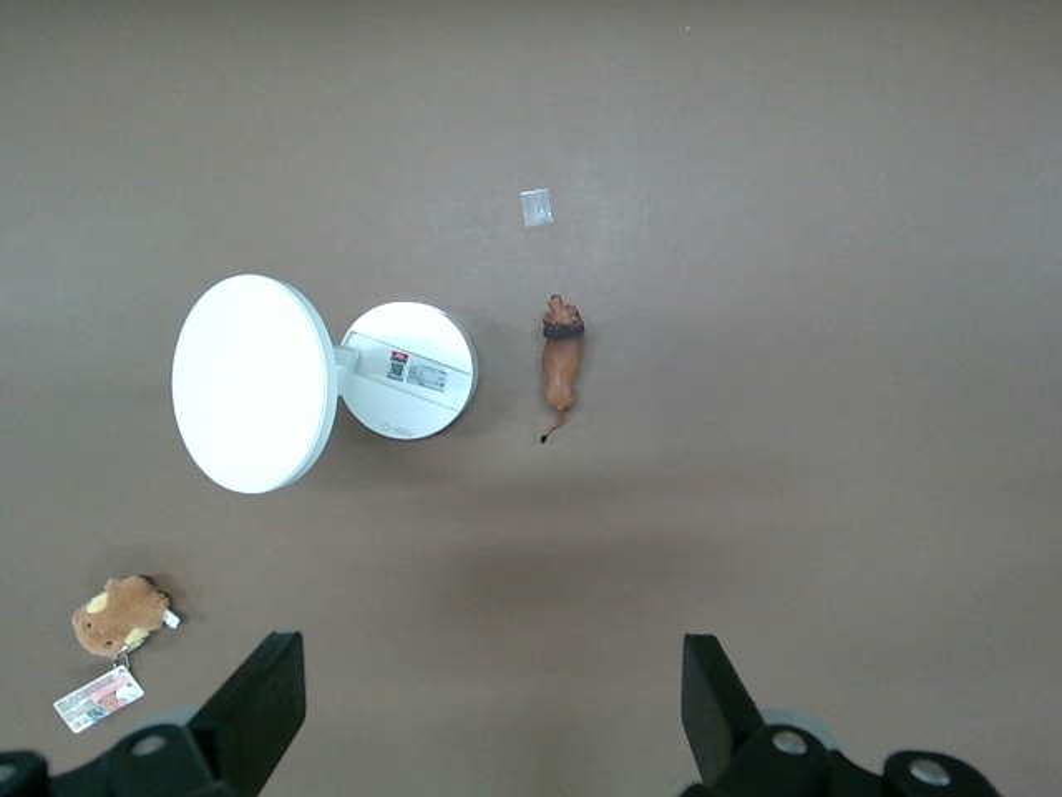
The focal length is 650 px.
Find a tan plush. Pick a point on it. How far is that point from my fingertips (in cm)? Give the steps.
Where the fingertips would meet: pixel (495, 649), depth ≈ 16.4 cm
Tan plush: pixel (120, 618), depth ≈ 59.0 cm
Forward = object depth − fingertip depth = 59.0 − 16.4 = 42.6 cm
Right of the fingertips ≈ -37.5 cm
Down from the fingertips ≈ 13.5 cm
Straight-line distance = √(forward² + right² + down²) = √(42.6² + (-37.5)² + 13.5²) = 58.3 cm
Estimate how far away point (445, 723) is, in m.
0.618
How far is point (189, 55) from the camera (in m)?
0.557
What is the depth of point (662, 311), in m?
0.565
